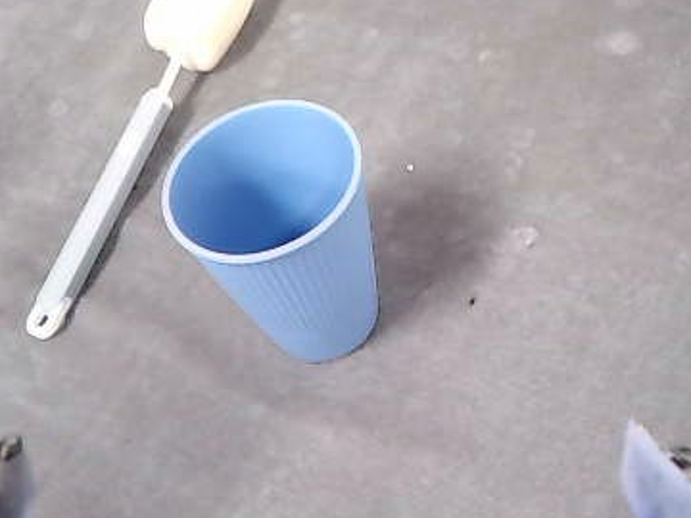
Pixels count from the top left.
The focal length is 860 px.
I need the actual distance from the surface at <544, 6> to the surface at <273, 359>, not the on-screen one.
26.6 centimeters.

What distance separates the surface at <595, 363> from the surface at <665, 352>?
2.9 centimeters.

What's the distance from my viewpoint to the surface at <486, 407>?
38.2 centimeters.

How far is the surface at <544, 6> from where the picture was taken?
51.6 centimeters.

What is the range offset of the surface at <453, 167> behind the surface at <595, 363>?
8.0 centimeters.

Tell me the distance between the camera and the surface at <478, 317>.
40.8 centimeters.

Please compute the straight-line distance between the surface at <486, 407> and the surface at <478, 317>.
4.7 centimeters.

Could you estimate how far the surface at <665, 352> is from the camera?
37.9 centimeters.

